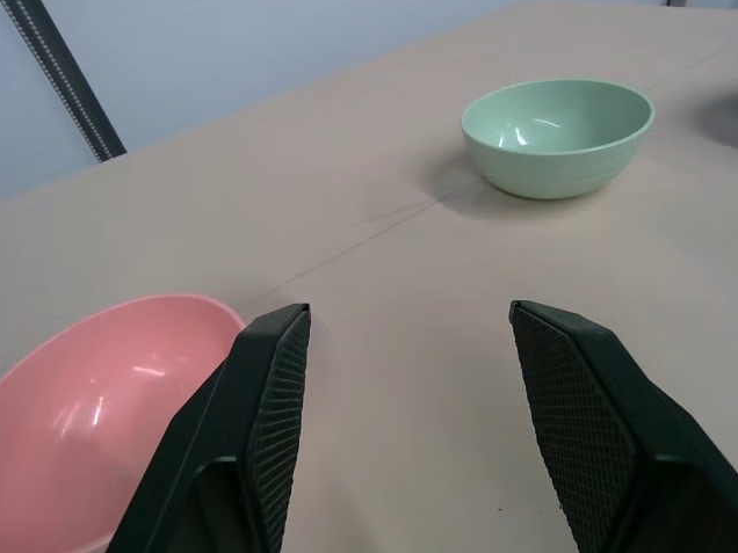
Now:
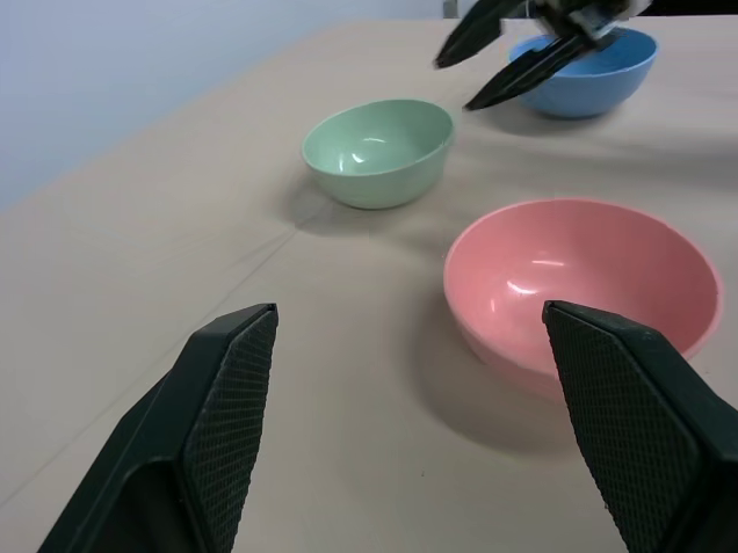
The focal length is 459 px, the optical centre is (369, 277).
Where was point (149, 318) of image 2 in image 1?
[269, 252]
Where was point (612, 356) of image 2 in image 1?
on the gripper
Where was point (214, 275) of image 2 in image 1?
[340, 227]
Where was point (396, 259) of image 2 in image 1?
[534, 256]
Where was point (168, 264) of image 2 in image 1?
[302, 207]
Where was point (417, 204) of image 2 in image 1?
[578, 202]
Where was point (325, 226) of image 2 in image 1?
[466, 204]
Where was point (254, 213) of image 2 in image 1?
[397, 176]
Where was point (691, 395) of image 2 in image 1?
on the gripper
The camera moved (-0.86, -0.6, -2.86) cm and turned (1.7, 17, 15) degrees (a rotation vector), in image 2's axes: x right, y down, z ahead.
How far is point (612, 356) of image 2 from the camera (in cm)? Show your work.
In image 1: it moves with the camera, so can't triangulate
Depth: about 7.5 cm
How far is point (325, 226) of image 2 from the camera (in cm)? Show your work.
In image 1: (466, 204)
Lens distortion: small
Corrected for the turn = (466, 204) rotated by (-1.7, -17, -15) degrees = (310, 214)
Shift in x = 310 - 325 = -15 px
Pixels from centre = 310 - 369 = -59 px
Depth = (focal length * move right - pixels from centre * move ahead) / shift = (459 * (-0.86) - (-59) * (-2.86)) / (-15) = (-394.74 - 168.74) / (-15) = -563.48 / (-15) = 37.6 cm
